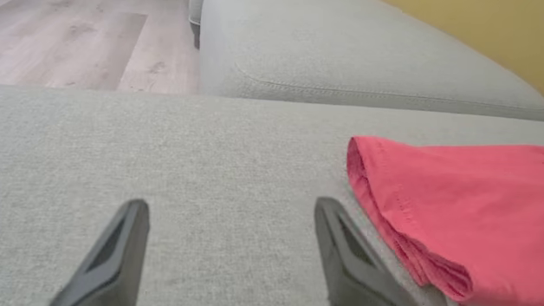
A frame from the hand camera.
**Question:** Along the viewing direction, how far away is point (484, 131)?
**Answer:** Close to 43.2 centimetres.

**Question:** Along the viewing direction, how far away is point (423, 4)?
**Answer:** Close to 124.4 centimetres.

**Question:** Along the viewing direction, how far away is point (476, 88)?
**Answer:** Close to 68.5 centimetres.

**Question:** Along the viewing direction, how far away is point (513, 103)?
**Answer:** Close to 68.6 centimetres.

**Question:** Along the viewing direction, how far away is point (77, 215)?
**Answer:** Close to 22.2 centimetres.

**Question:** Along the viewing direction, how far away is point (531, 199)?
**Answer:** Close to 24.1 centimetres.

